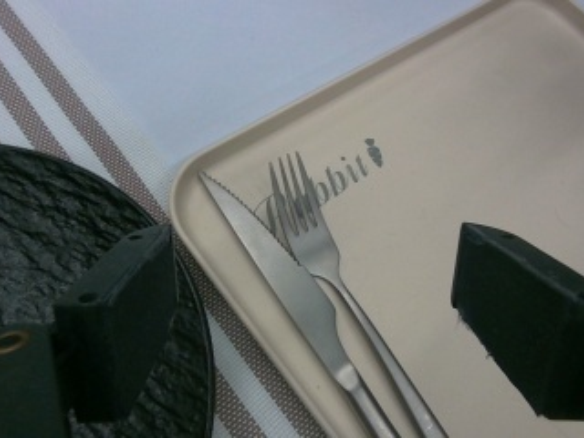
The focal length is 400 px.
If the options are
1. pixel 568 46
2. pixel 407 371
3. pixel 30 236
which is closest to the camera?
pixel 30 236

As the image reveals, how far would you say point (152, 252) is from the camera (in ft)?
0.281

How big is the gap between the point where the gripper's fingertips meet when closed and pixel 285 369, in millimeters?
86

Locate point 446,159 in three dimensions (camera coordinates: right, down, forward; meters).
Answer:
(0.098, -0.038, 0.252)

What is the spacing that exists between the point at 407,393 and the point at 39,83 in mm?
250

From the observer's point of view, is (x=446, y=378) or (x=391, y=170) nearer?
(x=446, y=378)

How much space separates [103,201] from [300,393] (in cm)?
12.1

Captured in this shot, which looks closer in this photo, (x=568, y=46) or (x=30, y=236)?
(x=30, y=236)

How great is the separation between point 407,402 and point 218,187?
139 millimetres

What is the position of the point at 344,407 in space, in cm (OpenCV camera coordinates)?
(2.3, 8.5, 17.8)

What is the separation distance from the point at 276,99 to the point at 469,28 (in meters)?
0.180

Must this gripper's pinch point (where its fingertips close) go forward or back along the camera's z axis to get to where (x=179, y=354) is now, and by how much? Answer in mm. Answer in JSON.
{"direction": "forward", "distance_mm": 45}

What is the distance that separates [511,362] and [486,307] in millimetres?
12

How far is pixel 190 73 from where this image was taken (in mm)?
239

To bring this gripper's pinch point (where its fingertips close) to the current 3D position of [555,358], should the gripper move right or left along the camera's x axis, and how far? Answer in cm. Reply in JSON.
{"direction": "right", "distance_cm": 3.7}

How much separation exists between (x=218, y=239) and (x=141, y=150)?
0.066 m

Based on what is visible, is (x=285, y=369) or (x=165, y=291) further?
(x=285, y=369)

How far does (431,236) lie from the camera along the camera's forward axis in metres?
0.226

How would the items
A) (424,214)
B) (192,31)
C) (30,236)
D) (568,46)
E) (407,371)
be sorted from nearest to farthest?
(30,236)
(407,371)
(424,214)
(192,31)
(568,46)

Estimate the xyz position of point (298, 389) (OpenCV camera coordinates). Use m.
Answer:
(0.003, 0.074, 0.172)

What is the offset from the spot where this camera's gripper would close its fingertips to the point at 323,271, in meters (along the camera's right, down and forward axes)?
(0.008, 0.020, 0.090)

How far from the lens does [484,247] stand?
0.088 metres

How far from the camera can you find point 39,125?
0.666 ft

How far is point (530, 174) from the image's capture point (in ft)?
0.862

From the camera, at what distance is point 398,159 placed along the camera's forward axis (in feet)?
0.800

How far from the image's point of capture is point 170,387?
15.4cm

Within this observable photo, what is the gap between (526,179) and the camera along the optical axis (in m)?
0.260
